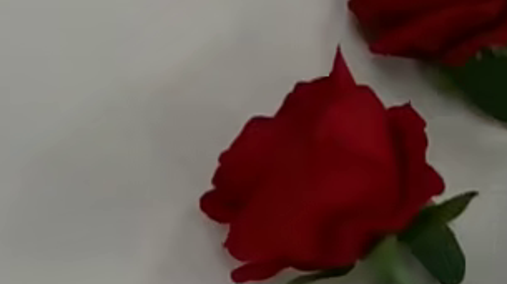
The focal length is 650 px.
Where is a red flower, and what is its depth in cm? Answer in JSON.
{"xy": [331, 170], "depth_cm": 20.7}
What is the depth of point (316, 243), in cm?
21.9
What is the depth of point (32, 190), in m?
0.233
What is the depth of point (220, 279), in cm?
25.3
